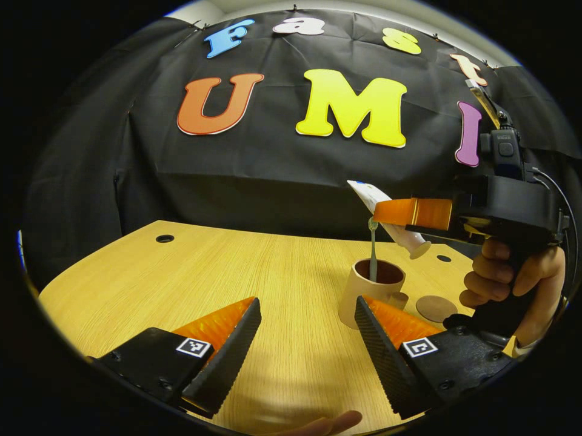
Point column 204, row 197 and the beige cup near column 362, row 288 are 20 in apart.
From the round brown coaster near column 436, row 307 to the toothbrush near column 373, row 259 it is 7 in.
The wooden desktop near column 240, row 278 is at a depth of 12 in.
distance from point column 351, row 85 to the wooden desktop near column 240, row 278 is roughly 26 in
Of the beige cup near column 362, row 288 and the round brown coaster near column 436, row 307, the lower depth value goes to the beige cup.
In camera coordinates, point column 233, row 287 has a depth of 11 in.
The toothbrush near column 373, row 259 is at a depth of 9 in.
